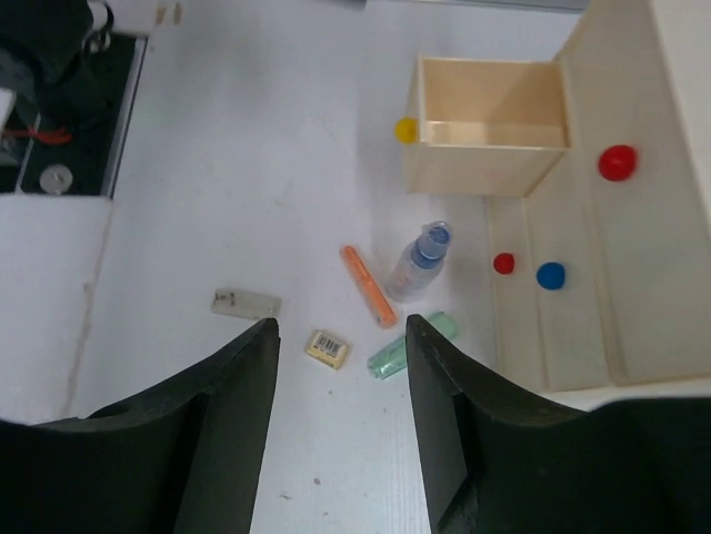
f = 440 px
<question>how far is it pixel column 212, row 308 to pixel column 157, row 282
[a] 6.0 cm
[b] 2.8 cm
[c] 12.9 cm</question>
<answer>[a]</answer>
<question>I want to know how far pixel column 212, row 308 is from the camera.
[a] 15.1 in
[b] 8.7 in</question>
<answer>[a]</answer>
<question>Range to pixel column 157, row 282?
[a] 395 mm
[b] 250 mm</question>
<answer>[a]</answer>
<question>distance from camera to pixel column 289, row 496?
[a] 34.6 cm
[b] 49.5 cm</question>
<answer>[a]</answer>
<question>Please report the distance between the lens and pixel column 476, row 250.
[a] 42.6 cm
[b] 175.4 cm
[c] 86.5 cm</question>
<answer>[a]</answer>
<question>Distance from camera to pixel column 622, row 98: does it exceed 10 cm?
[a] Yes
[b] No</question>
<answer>[a]</answer>
